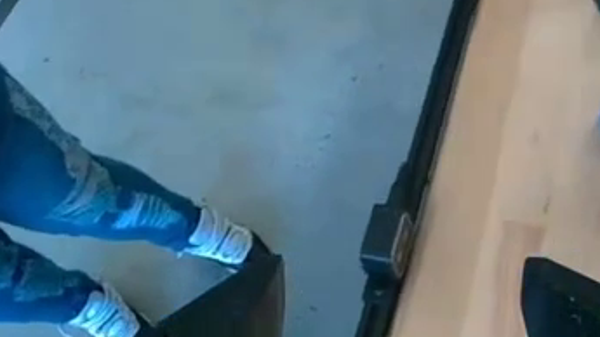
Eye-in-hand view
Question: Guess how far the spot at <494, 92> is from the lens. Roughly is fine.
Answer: About 0.5 meters.

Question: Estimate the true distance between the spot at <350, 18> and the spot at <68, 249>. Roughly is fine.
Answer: About 1.0 meters.

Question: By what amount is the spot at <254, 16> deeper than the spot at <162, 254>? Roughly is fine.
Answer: About 0.3 meters.

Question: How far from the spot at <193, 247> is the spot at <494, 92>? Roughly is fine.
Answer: About 0.9 meters.

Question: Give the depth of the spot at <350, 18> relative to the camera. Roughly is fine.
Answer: About 1.7 meters.

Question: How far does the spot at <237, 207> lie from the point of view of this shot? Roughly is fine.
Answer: About 1.5 meters.

